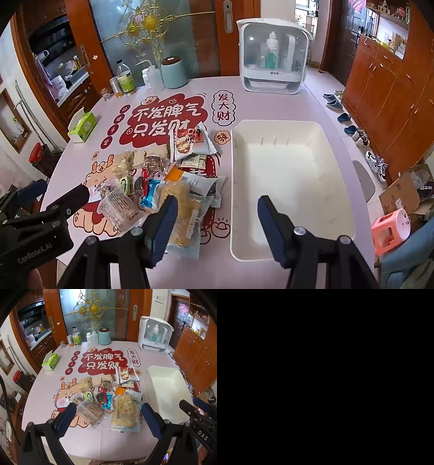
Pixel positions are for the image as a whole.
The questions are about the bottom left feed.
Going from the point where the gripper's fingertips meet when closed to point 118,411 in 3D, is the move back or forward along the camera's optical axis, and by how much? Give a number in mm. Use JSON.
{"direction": "forward", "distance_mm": 184}

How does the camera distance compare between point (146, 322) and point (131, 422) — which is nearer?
point (131, 422)

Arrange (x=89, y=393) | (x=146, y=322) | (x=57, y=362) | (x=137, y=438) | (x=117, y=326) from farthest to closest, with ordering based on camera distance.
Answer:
(x=117, y=326)
(x=57, y=362)
(x=146, y=322)
(x=89, y=393)
(x=137, y=438)

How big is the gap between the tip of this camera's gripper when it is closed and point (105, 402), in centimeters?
21.7

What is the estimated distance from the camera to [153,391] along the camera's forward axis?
0.312 meters

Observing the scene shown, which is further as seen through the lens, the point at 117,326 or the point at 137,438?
the point at 117,326

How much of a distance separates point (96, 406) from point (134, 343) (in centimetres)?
65.2

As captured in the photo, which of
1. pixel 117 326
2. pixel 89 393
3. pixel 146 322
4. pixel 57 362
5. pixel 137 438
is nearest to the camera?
pixel 137 438

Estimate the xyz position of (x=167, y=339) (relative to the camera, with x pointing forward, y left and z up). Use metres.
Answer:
(0.473, -0.470, 0.322)

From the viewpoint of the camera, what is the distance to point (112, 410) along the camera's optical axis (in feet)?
1.120

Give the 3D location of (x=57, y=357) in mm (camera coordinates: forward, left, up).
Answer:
(524, 382, 173)

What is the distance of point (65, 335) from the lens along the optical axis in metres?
0.649

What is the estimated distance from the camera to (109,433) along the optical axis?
0.281 metres

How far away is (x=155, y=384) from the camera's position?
1.340 ft

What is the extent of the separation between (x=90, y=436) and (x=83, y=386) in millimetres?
229

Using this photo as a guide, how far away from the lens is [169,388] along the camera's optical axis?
15.31 inches

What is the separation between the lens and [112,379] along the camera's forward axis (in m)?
0.424

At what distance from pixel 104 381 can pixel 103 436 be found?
0.245 m

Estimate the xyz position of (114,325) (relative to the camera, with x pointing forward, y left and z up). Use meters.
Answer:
(0.631, -0.056, 0.499)

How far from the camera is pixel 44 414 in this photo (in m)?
0.312

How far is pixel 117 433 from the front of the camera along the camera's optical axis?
0.279m

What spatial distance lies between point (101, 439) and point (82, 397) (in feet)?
0.693

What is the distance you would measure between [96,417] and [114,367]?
30.7 cm

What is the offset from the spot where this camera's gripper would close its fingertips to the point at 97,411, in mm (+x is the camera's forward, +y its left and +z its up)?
(169, 38, -82)

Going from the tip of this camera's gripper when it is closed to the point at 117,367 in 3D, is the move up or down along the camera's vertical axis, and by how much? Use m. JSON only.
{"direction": "up", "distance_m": 0.100}

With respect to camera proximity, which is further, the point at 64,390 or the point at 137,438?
the point at 64,390

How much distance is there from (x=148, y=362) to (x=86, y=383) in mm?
430
